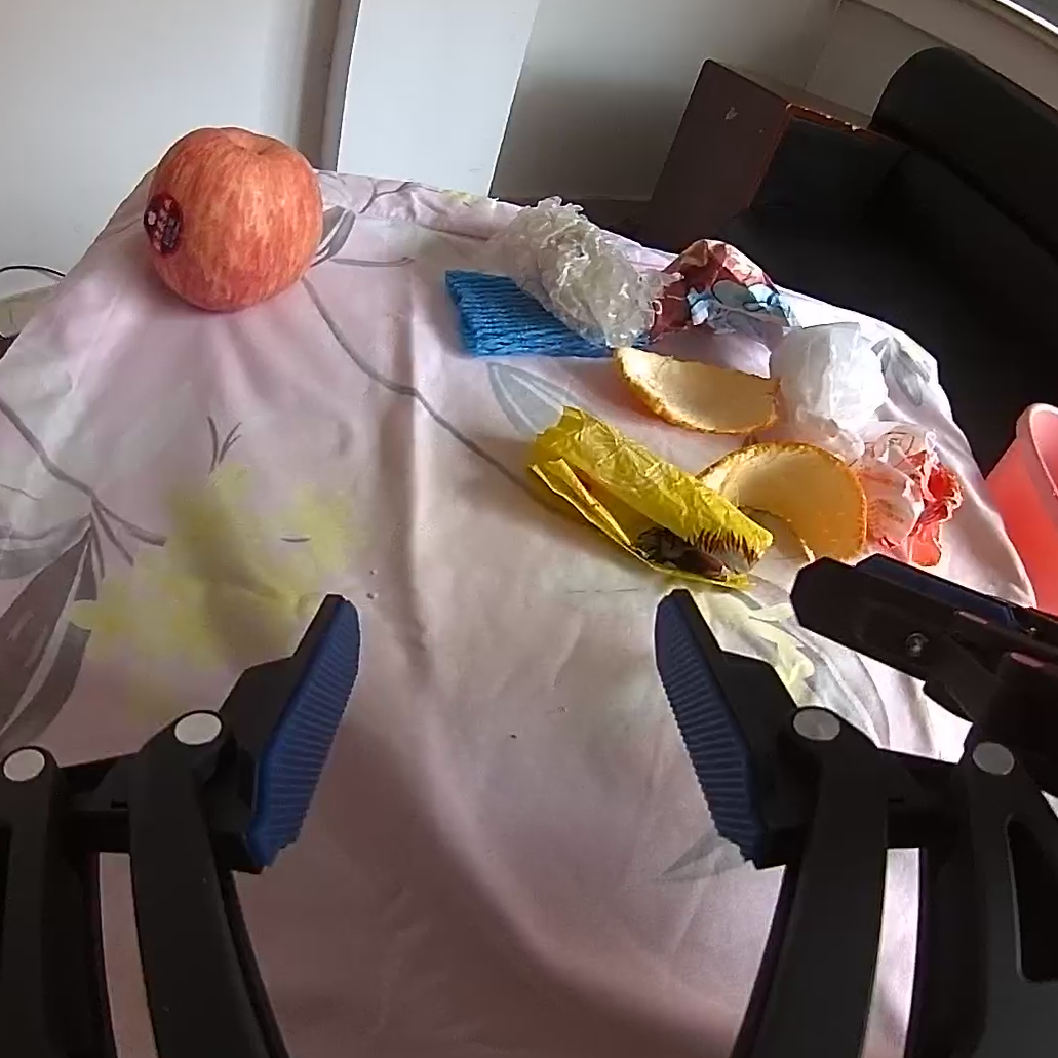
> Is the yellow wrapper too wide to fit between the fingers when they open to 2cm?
yep
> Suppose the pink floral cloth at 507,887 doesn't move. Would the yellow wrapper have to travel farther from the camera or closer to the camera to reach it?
closer
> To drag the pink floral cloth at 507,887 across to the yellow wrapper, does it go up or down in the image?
up
